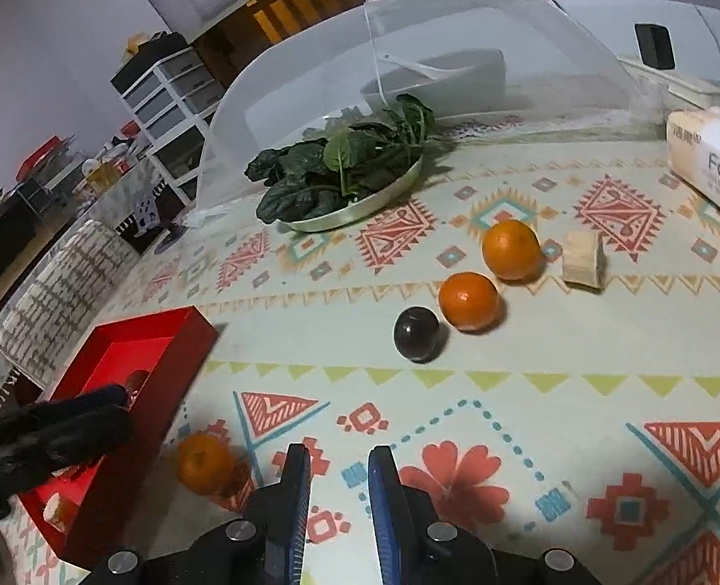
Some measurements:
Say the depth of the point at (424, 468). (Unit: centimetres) Maybe 16.4 cm.
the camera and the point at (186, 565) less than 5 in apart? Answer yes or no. Yes.
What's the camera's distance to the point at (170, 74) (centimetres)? It's 124.7 cm away.
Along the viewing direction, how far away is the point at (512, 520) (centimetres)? Looks like 12.9 cm.
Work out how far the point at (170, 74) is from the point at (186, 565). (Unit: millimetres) Estimated: 1682 mm.
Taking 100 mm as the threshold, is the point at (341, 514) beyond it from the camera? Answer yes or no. Yes.
